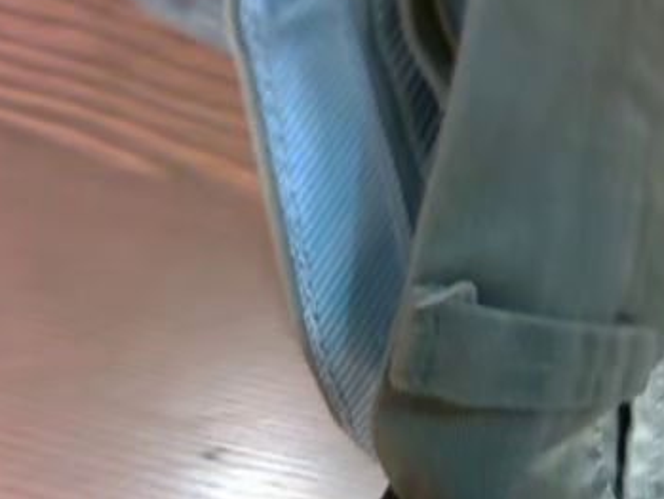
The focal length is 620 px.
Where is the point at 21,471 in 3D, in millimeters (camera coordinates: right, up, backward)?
(-139, -102, -304)

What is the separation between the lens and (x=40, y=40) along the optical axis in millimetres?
310

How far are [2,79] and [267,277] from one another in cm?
14.6

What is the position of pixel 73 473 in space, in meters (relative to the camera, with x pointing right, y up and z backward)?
(-0.117, -0.103, -0.302)

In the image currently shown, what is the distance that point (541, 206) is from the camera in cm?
23.4

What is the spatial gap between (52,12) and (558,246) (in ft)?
0.816

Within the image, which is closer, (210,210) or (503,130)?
(503,130)

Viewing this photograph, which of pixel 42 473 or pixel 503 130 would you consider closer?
pixel 503 130

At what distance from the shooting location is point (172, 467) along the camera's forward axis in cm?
29.9

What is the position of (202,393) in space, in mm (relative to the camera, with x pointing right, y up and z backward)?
(-59, -67, -300)

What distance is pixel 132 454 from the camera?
0.301 m

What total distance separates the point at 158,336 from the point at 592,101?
0.218m

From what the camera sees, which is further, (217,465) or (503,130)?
(217,465)

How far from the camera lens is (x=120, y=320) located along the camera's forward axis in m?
0.303

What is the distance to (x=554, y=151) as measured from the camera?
23.6 cm

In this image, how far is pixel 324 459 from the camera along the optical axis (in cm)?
29.5

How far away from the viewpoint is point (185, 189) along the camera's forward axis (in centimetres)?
30.3

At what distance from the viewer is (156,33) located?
0.307 m

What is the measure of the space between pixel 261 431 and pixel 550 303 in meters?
0.149

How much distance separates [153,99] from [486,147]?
16.1cm
